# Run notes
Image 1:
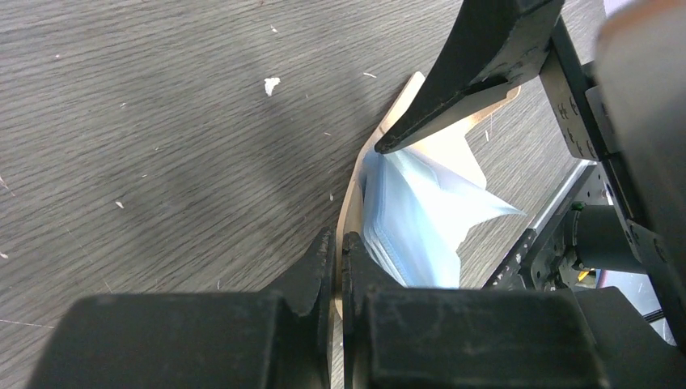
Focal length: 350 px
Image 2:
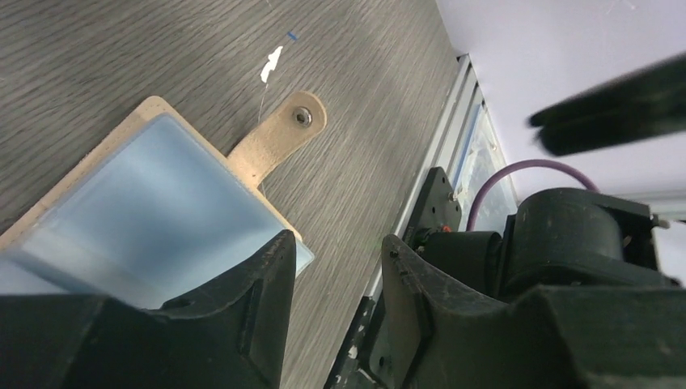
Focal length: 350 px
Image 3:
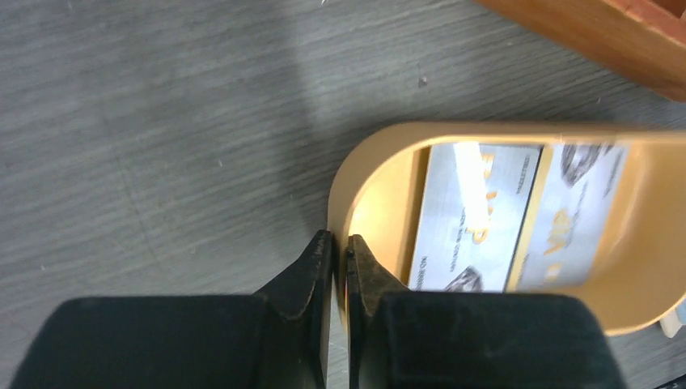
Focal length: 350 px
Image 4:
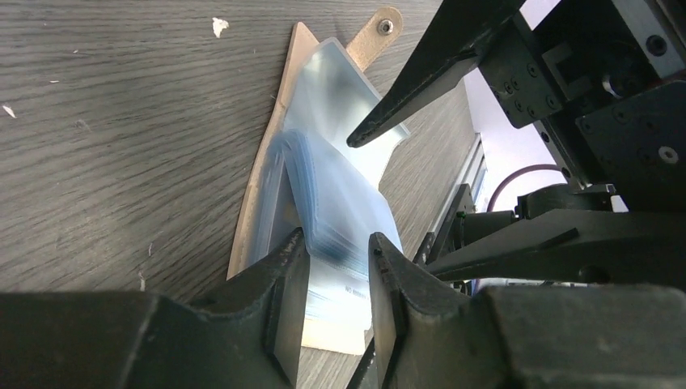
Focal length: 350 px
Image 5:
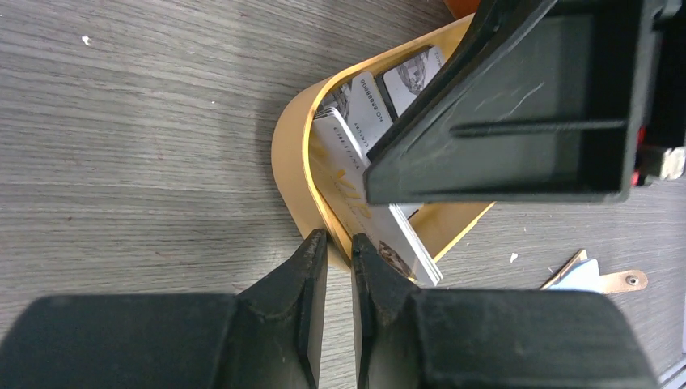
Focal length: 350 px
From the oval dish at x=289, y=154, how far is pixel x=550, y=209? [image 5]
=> Approximately 28.3 cm.
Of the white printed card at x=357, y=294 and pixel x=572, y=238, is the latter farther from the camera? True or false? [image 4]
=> False.
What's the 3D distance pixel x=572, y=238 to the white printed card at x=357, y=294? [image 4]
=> That's roughly 10.1 cm.
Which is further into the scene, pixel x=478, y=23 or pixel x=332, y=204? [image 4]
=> Pixel x=332, y=204.
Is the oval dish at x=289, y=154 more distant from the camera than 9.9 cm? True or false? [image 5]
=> True.
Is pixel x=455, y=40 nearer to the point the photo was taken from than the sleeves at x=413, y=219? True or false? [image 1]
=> True.
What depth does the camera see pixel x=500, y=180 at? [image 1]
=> Estimated at 28.5 cm.
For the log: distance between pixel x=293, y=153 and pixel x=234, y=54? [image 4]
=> About 5.0 cm apart.
